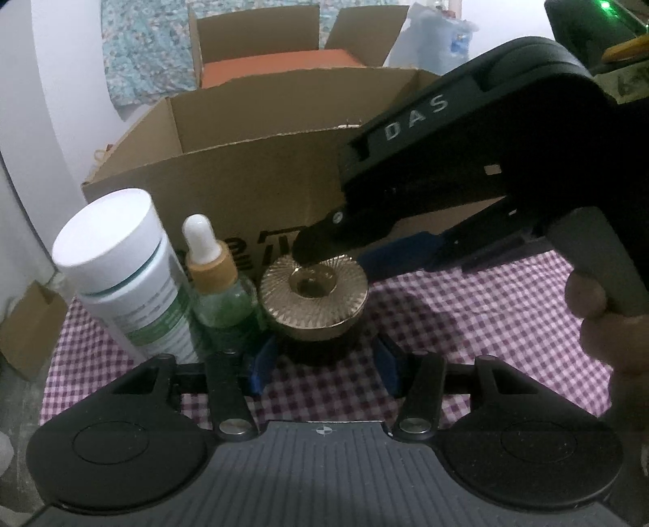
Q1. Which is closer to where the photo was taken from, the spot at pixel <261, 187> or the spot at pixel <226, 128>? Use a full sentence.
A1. Between the spot at pixel <261, 187> and the spot at pixel <226, 128>, the one more in the foreground is the spot at pixel <261, 187>.

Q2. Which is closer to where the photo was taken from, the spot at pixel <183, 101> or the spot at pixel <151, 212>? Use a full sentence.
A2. Between the spot at pixel <151, 212> and the spot at pixel <183, 101>, the nearer to the camera turns out to be the spot at pixel <151, 212>.

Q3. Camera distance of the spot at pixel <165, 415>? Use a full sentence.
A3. Measured from the camera, the spot at pixel <165, 415> is 6.0 cm away.

